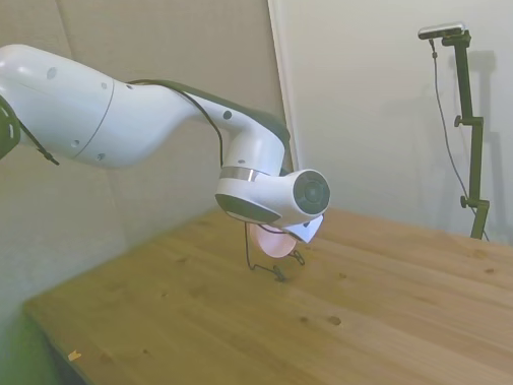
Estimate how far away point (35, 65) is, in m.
0.406
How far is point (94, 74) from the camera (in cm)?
45.4
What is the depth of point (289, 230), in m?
0.733
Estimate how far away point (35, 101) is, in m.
0.402
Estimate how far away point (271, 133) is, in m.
0.647
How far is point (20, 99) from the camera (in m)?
0.395
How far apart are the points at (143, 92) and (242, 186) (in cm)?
19.7
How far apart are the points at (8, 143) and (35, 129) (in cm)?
4.2
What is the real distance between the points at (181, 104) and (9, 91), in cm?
19.0
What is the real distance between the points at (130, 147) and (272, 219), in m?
0.249
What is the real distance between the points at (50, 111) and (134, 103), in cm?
8.9
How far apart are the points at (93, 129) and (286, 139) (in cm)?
30.6
